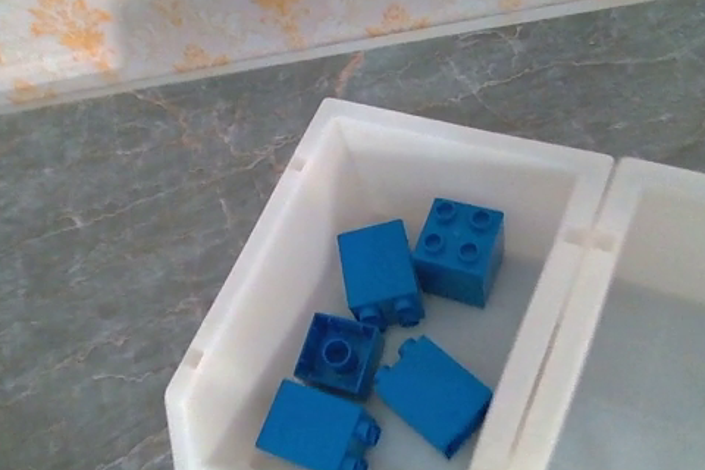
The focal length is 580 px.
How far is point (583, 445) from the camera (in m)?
0.241
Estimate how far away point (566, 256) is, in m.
0.193
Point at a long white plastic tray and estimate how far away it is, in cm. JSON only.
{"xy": [696, 256], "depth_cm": 21.7}
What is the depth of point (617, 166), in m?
0.200
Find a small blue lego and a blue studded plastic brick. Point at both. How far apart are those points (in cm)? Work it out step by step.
Small blue lego: at (340, 356), depth ≈ 26.4 cm
Blue studded plastic brick: at (428, 388), depth ≈ 23.3 cm
Difference in the image plane ≈ 3.8 cm
Depth difference = 26.4 − 23.3 = 3.1 cm
Distance = √(difference in the image plane² + depth difference²) = √(3.8² + 3.1²) = 4.9 cm
